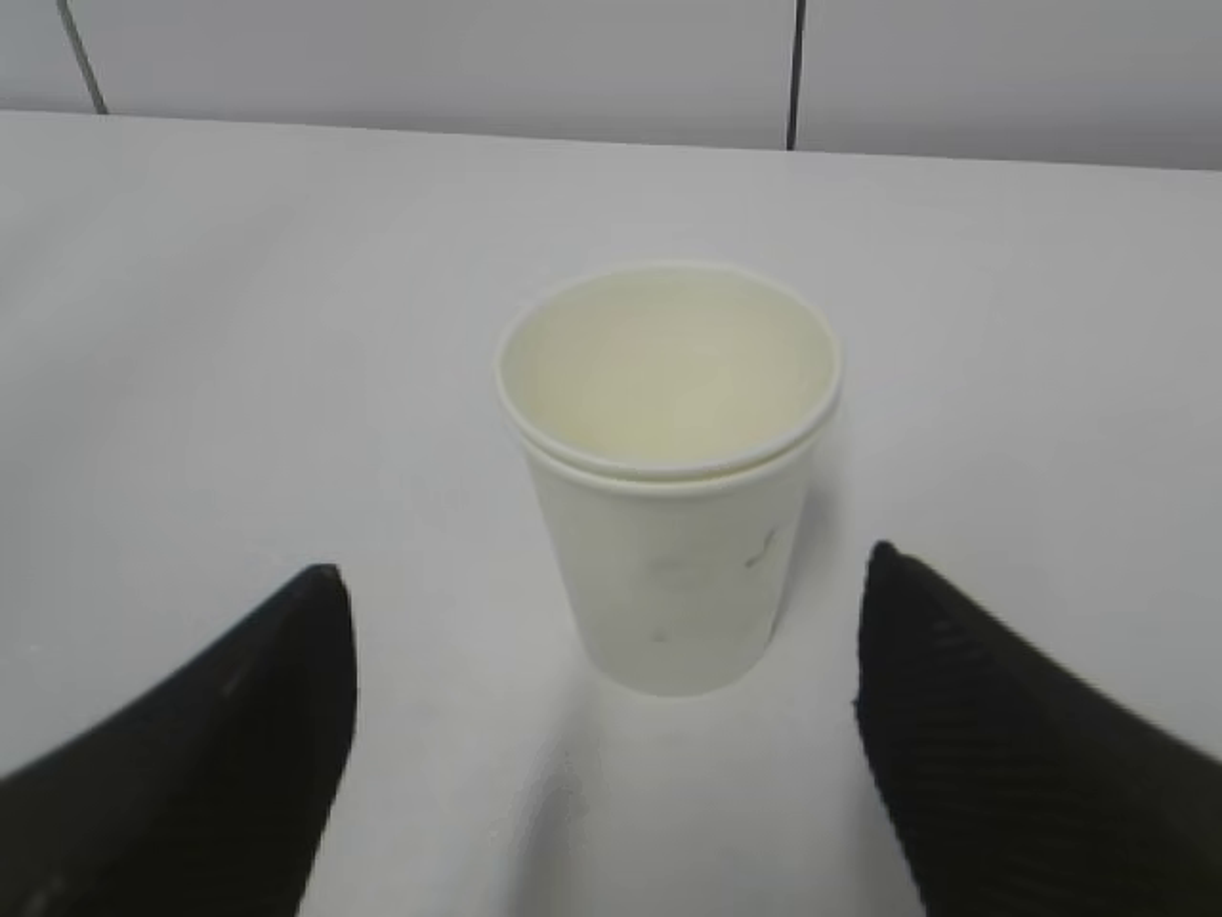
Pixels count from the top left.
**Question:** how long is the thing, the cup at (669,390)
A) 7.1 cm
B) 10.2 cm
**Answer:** B) 10.2 cm

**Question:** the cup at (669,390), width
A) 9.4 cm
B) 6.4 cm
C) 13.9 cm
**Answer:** B) 6.4 cm

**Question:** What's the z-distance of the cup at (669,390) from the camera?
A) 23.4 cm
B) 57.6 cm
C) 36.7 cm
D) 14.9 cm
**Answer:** A) 23.4 cm

